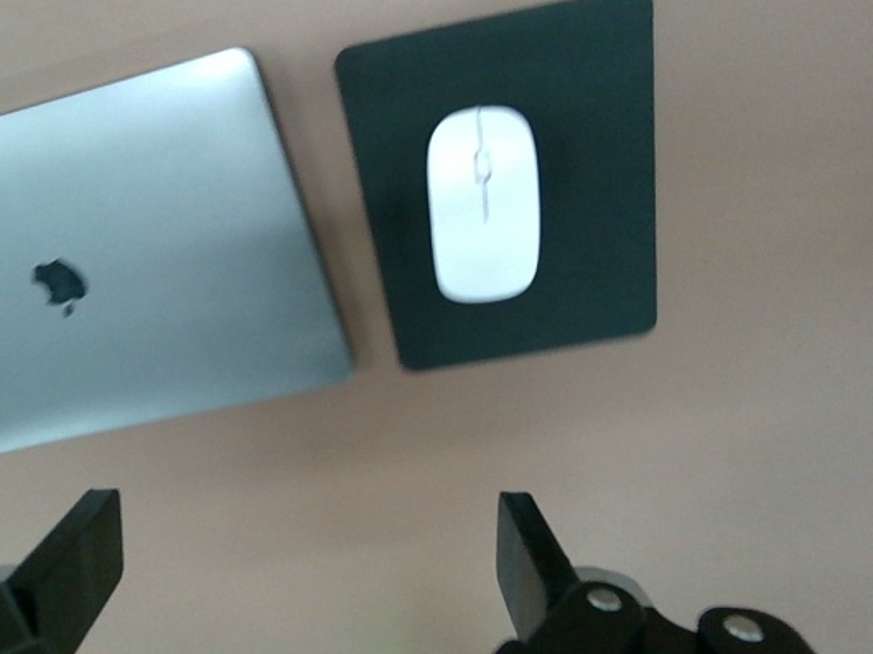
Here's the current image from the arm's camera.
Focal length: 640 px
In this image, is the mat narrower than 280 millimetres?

yes

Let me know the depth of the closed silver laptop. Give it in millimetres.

372

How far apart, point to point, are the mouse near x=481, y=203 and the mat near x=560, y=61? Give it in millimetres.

83

